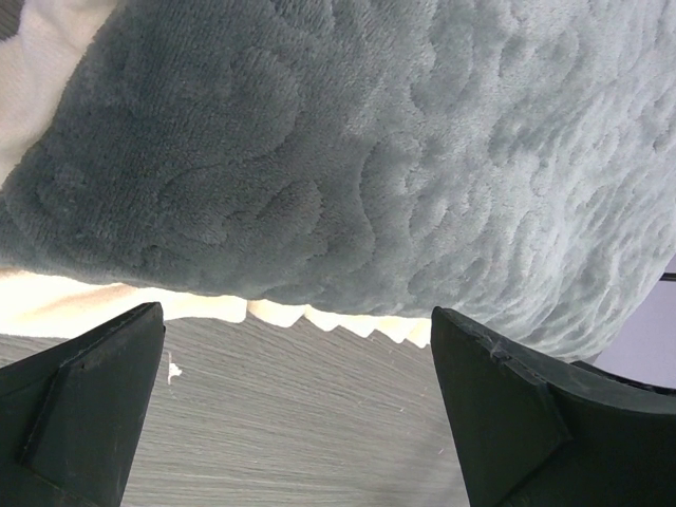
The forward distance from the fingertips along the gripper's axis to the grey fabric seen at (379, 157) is 3.6 centimeters.
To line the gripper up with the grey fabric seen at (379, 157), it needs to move 2.7 centimeters to the right.
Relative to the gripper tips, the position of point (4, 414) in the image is lower.
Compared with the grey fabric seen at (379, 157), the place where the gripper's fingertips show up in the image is lower.
